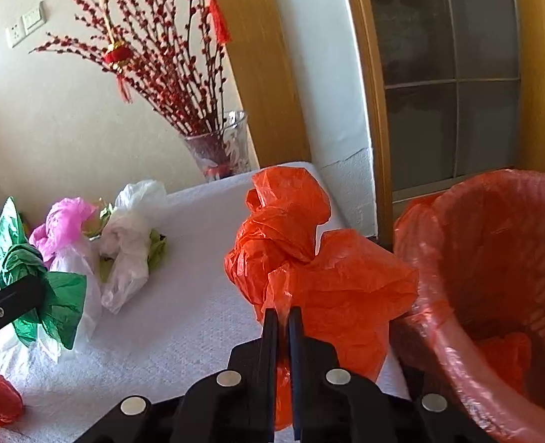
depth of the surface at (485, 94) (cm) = 110.0
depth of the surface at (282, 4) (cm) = 68.5
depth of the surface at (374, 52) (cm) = 75.6
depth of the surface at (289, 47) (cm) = 75.6
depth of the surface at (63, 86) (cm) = 73.7
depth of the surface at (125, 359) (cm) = 20.4
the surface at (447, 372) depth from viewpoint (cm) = 14.2
